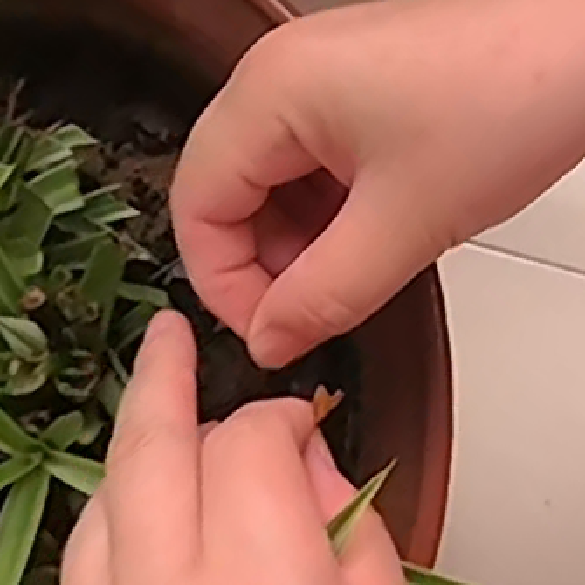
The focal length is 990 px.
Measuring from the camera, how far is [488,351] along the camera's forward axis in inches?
23.60

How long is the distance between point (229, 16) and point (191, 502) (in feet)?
0.569

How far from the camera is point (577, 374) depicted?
1.957 feet

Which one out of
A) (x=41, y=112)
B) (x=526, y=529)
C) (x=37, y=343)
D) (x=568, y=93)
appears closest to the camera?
(x=568, y=93)

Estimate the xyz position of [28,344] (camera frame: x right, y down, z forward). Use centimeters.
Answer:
(-7.7, 1.4, 31.9)

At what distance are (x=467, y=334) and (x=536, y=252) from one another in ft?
0.216

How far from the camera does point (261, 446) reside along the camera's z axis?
0.738ft

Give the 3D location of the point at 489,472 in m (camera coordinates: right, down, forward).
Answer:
(0.117, 0.105, 0.590)

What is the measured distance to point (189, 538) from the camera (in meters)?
0.212

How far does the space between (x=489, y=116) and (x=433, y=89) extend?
1.4 cm

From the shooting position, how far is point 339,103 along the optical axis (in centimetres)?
21.9

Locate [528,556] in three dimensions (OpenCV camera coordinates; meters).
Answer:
(0.137, 0.151, 0.582)

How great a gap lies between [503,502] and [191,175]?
0.405 m

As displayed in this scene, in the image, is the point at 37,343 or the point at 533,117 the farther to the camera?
the point at 37,343

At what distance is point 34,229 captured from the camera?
0.341 meters

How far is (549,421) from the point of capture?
0.596m

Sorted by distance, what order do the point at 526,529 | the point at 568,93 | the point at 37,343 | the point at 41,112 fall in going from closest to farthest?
the point at 568,93 < the point at 37,343 < the point at 41,112 < the point at 526,529

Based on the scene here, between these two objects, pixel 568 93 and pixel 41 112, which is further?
pixel 41 112

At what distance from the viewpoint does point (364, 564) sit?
9.29 inches

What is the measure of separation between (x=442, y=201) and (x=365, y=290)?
29 millimetres

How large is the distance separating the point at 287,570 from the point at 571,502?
16.71 inches

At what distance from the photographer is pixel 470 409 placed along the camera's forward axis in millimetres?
597

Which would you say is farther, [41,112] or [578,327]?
[578,327]
